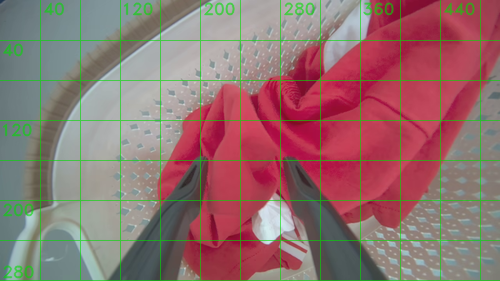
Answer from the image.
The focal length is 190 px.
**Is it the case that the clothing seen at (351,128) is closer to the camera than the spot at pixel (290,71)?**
yes

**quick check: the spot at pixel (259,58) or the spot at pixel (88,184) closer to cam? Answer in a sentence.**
That's the spot at pixel (88,184).

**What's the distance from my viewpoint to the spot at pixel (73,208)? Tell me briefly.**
Depth: 0.122 m.

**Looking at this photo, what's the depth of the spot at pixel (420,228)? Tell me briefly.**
Roughly 0.167 m.

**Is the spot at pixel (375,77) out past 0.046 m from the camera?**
yes

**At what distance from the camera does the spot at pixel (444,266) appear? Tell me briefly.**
Roughly 0.129 m from the viewpoint.

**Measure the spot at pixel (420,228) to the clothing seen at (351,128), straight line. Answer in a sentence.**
The distance is about 0.143 m.

